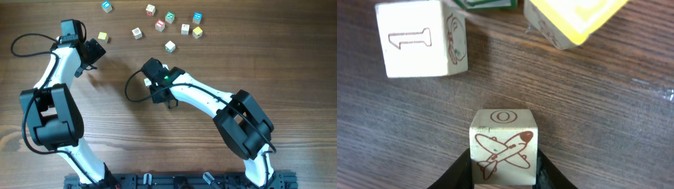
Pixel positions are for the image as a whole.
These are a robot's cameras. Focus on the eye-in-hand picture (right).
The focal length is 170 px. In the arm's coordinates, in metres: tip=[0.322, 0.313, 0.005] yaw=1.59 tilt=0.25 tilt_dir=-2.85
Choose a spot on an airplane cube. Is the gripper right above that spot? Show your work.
Airplane cube: pixel (503, 144)
Where the gripper would land: (503, 156)
Error right in the image ≈ 0.000 m
Error up in the image ≈ 0.014 m
Image right, in the arm's axes = (cos(yaw), sin(yaw)) = (cos(1.59), sin(1.59)) = (-0.019, 1.000)
Image up, in the arm's axes = (-sin(yaw), cos(yaw)) = (-1.000, -0.019)
Move = error right · image right + error up · image up = 0.000 · (-0.019, 1.000) + 0.014 · (-1.000, -0.019) = (-0.014, 0.000) m
Goal = tip + move = (0.322, 0.313) + (-0.014, 0.000) = (0.308, 0.313) m
Length of the move = √((-0.014)² + 0.000²) = 0.014 m
Lined up (within 0.02 m)? 0.014 < 0.02, so yes
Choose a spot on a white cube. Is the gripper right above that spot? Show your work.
White cube: pixel (416, 44)
Where the gripper would land: (503, 156)
Error right in the image ≈ -0.035 m
Error up in the image ≈ 0.059 m
Image right, in the arm's axes = (cos(yaw), sin(yaw)) = (cos(1.59), sin(1.59)) = (-0.019, 1.000)
Image up, in the arm's axes = (-sin(yaw), cos(yaw)) = (-1.000, -0.019)
Move = error right · image right + error up · image up = -0.035 · (-0.019, 1.000) + 0.059 · (-1.000, -0.019) = (-0.058, -0.036) m
Goal = tip + move = (0.322, 0.313) + (-0.058, -0.036) = (0.264, 0.277) m
Length of the move = √((-0.058)² + (-0.036)²) = 0.068 m
Lined up (within 0.02 m)? 0.068 ≥ 0.02, so no
